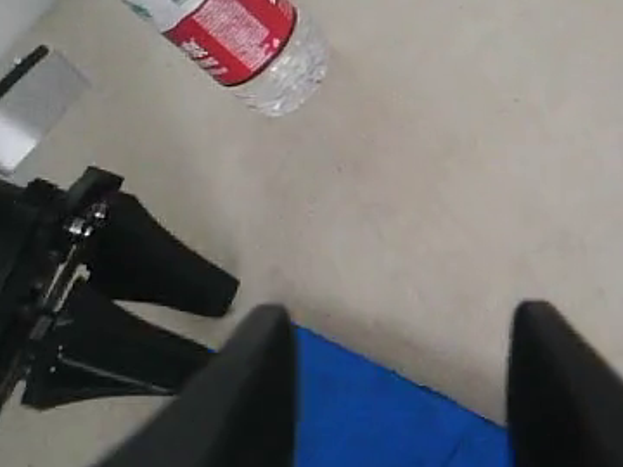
From this vantage point, how far off is the point at 587,407?
[A] 2.0 inches [B] 3.4 inches

B

Which is the far one, the point at 203,139 or the point at 478,407?
[A] the point at 478,407 [B] the point at 203,139

B

Camera-to-point at 279,14 range?
[A] 10.9 inches [B] 31.4 inches [C] 18.5 inches

C

For this image, is the point at 40,76 less than 29 inches away from the camera?
[A] No [B] Yes

B

